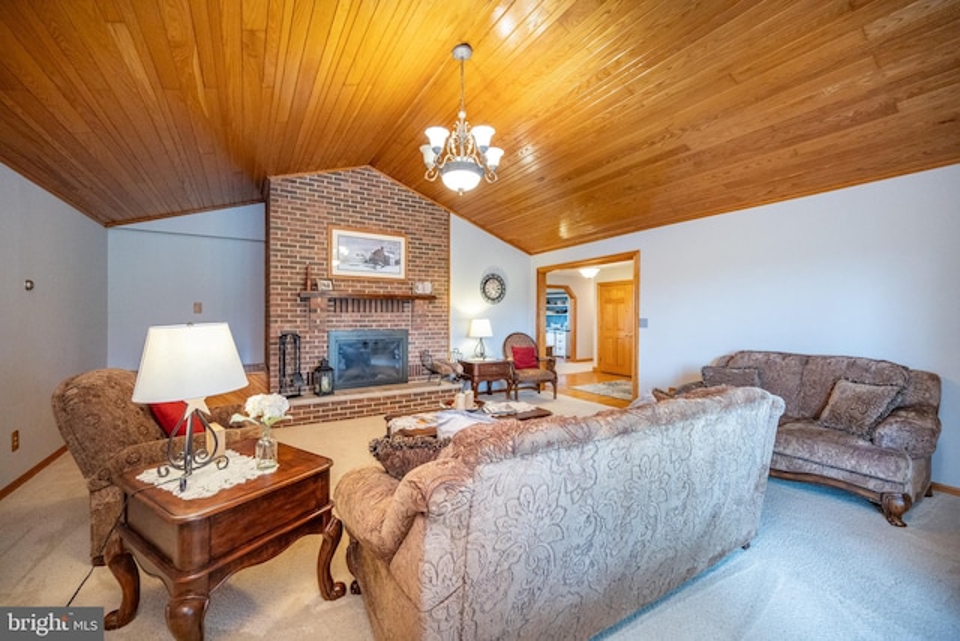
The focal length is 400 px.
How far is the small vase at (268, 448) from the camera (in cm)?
166.2
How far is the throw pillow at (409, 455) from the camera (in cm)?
165.1
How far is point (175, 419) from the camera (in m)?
2.156
